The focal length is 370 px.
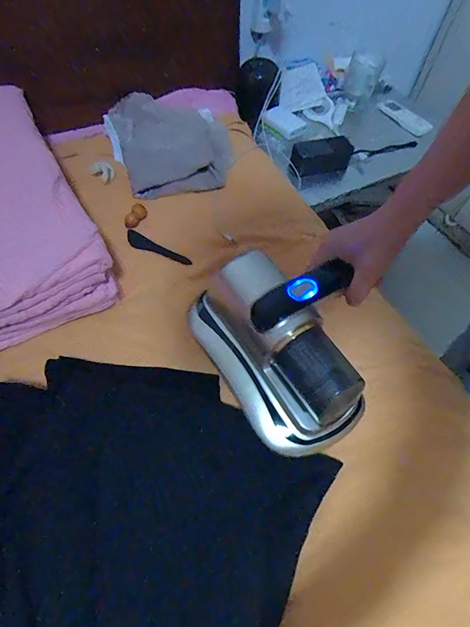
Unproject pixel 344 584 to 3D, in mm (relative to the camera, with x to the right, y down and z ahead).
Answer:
(110, 272, 375)

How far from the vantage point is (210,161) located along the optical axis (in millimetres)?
706

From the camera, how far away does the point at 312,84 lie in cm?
96.3

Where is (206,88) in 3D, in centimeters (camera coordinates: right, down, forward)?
(-6.2, -49.9, 82.6)

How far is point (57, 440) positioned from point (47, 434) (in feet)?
0.039

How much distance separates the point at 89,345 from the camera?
514mm

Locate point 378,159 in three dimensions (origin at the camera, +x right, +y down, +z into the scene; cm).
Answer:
(33.6, -36.0, 87.4)

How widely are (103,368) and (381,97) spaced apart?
3.239 feet

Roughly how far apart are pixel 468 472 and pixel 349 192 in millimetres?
612

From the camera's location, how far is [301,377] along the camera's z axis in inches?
14.35

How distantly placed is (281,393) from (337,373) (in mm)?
60

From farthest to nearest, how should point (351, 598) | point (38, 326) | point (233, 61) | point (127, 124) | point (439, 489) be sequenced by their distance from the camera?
point (233, 61)
point (127, 124)
point (38, 326)
point (439, 489)
point (351, 598)

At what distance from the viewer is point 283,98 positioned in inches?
35.73

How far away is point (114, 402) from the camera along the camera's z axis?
0.441 m

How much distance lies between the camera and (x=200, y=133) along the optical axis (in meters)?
0.707

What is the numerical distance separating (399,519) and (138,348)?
0.385m

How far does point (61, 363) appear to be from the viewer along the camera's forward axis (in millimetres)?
443

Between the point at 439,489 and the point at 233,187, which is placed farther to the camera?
the point at 233,187

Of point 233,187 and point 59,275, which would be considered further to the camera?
point 233,187

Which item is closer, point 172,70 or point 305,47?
point 172,70

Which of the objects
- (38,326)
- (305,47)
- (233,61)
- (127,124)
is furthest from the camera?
(305,47)

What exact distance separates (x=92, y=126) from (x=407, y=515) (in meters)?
0.799

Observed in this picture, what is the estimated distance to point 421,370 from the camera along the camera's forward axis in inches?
19.58
